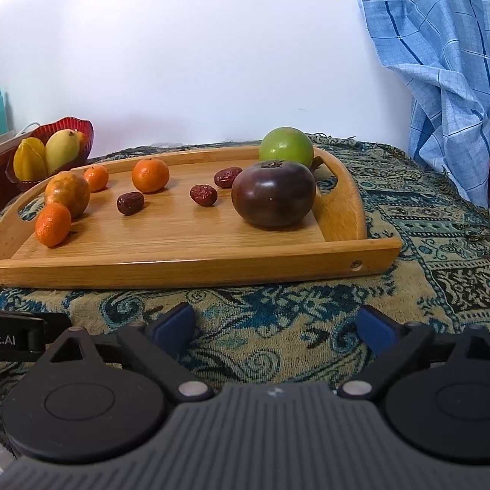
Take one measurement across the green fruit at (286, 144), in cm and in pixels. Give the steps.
Actual size ≈ 5.4 cm
Opposite edges: (261, 141), (313, 149)
Size in pixels = √((313 − 261)² + (149 − 141)²) = 53 px
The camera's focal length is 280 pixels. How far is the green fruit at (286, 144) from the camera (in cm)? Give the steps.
Distance = focal length × actual size / size in pixels = 280 × 5.4 / 53 = 28.5 cm
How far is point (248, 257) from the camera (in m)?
0.16
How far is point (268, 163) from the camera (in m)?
0.22
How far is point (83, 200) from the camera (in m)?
0.23
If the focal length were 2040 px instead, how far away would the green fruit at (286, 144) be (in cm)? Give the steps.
Distance = focal length × actual size / size in pixels = 2040 × 5.4 / 53 = 207.8 cm
